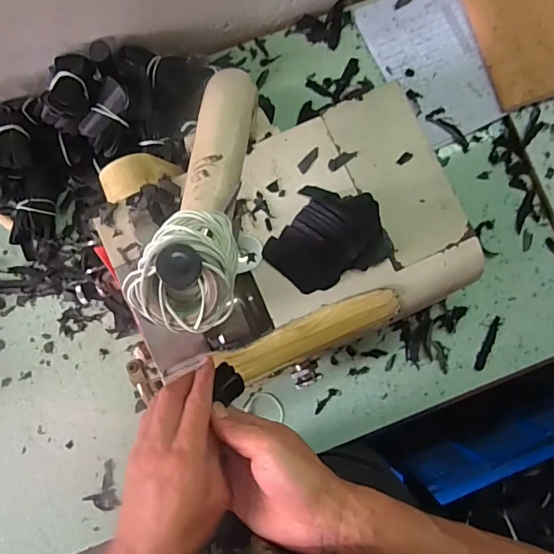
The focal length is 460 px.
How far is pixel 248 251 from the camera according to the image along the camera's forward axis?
449mm

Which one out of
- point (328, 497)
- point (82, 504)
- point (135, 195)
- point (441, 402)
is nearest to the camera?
point (328, 497)

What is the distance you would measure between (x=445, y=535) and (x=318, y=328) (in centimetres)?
19.6

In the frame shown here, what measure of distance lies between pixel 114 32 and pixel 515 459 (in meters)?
0.940

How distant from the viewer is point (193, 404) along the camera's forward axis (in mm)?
347

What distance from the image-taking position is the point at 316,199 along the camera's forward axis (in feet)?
1.488

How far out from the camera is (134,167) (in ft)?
1.464

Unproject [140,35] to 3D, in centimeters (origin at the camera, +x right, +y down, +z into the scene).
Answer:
(-16.7, -28.9, 55.6)

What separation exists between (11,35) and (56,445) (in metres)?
0.461

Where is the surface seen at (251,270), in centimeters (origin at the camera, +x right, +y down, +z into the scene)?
(-2.7, -0.5, 44.9)

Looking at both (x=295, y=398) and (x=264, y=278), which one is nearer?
(x=264, y=278)

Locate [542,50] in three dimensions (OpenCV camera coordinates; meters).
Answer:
(0.346, -0.297, 0.647)

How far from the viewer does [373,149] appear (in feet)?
1.570

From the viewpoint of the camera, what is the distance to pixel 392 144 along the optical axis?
482 mm

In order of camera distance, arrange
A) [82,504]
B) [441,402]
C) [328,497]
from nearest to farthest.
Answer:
[328,497]
[82,504]
[441,402]

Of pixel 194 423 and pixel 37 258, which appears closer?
pixel 194 423

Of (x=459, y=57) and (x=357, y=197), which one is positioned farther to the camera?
(x=459, y=57)

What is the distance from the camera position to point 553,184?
2.108 ft

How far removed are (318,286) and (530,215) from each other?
363 millimetres

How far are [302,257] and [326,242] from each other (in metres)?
0.026

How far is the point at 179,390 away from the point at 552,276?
20.52 inches

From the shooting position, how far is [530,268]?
2.066 feet

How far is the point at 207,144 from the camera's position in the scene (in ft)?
1.132
